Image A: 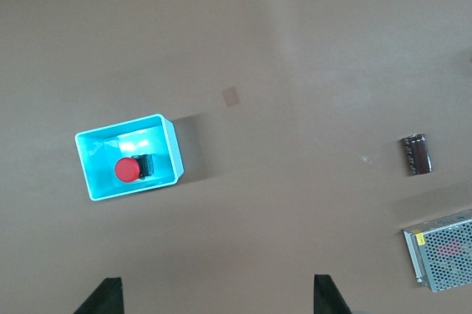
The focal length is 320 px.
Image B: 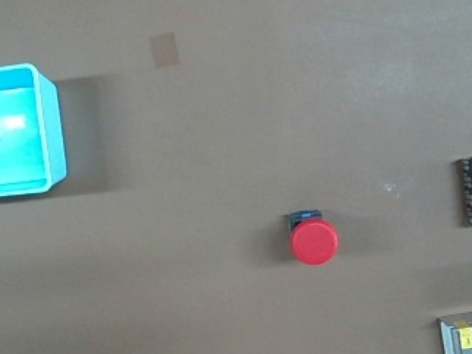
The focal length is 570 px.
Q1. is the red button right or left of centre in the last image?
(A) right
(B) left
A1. (A)

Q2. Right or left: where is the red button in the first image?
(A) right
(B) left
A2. (B)

